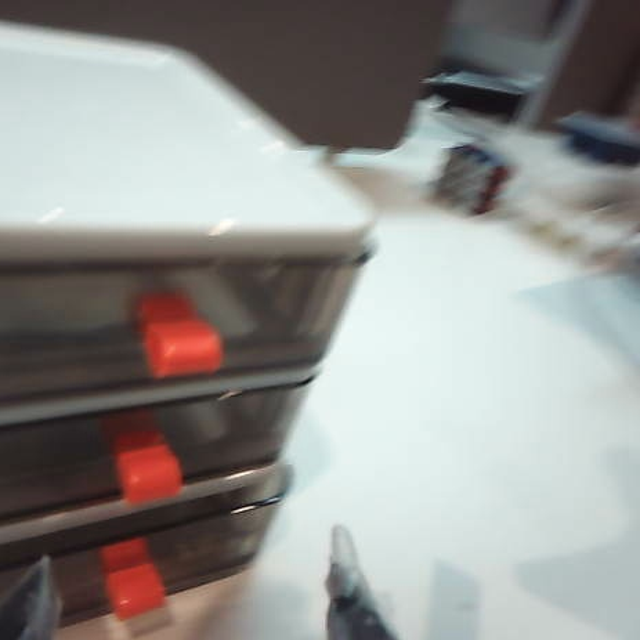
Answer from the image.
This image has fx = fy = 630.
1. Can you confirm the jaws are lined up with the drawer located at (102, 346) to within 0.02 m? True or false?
false
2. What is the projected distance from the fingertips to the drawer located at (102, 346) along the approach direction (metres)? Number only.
0.078
